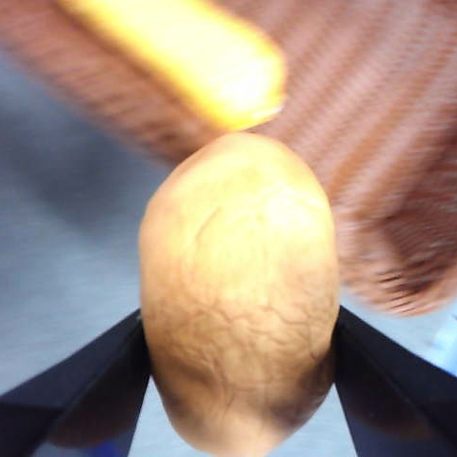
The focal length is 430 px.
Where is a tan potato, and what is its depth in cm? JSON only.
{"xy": [240, 285], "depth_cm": 11.1}
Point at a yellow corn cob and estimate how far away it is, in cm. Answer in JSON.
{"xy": [226, 70], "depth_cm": 21.8}
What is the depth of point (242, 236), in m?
0.111
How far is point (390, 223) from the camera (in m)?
0.296
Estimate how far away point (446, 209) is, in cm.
28.5
